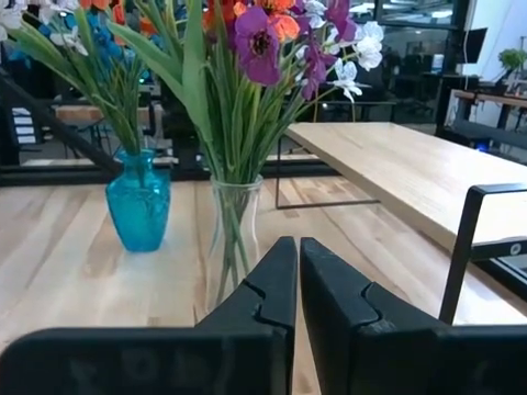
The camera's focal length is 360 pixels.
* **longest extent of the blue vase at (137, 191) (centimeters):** 12.4
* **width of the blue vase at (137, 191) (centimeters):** 7.3
